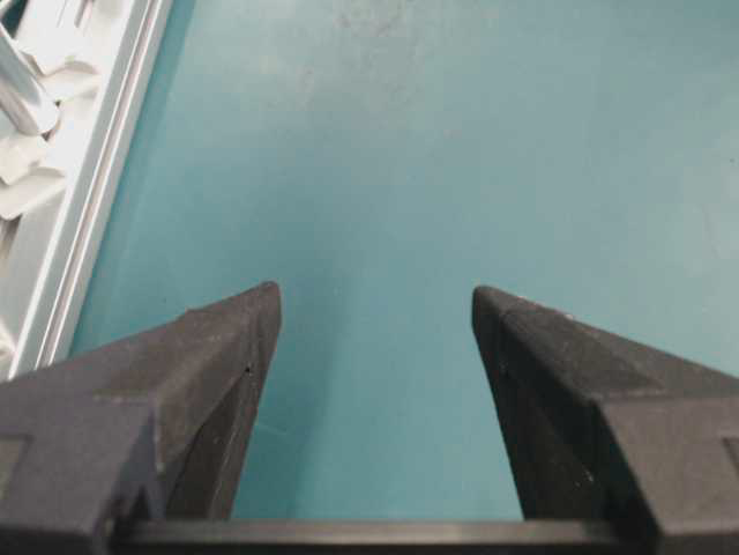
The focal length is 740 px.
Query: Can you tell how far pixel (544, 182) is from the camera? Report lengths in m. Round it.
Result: around 0.23m
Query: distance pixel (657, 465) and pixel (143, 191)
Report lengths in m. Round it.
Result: around 0.18m
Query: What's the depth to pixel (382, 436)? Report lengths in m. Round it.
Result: around 0.21m
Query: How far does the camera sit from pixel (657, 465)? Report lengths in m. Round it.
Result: around 0.09m
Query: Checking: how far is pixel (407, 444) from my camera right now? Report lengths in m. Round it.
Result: around 0.21m
